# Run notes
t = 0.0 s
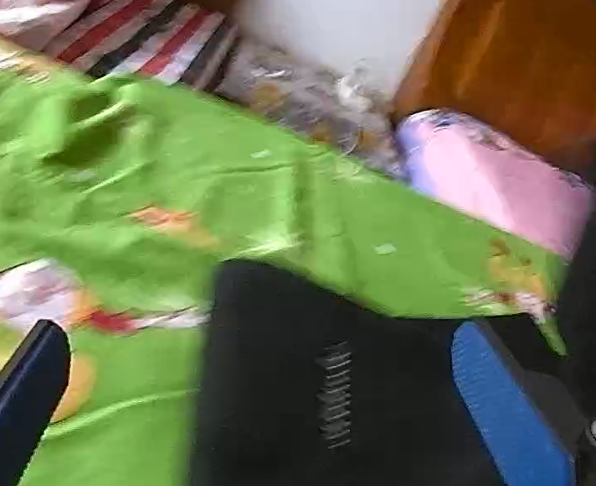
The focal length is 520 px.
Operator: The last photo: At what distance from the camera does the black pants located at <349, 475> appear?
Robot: 24.1 cm
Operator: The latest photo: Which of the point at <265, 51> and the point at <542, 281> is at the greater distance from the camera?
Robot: the point at <265, 51>
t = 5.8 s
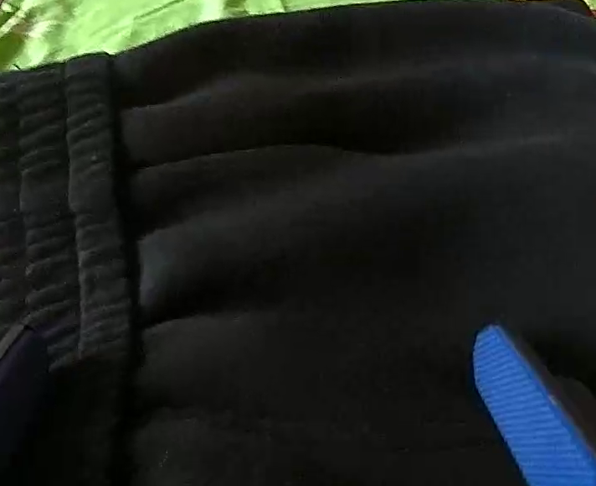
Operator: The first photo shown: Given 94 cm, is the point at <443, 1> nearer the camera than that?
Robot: no
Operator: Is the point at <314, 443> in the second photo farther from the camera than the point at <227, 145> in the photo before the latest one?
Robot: no
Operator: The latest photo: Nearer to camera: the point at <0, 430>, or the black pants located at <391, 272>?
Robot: the point at <0, 430>
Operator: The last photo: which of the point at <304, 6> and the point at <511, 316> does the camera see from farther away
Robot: the point at <304, 6>
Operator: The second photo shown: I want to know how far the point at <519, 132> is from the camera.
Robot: 17.9 cm
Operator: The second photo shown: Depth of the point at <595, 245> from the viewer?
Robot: 14.6 cm
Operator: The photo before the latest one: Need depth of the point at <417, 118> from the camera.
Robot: 151.0 cm
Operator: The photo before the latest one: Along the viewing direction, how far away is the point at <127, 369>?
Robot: 25.2 cm
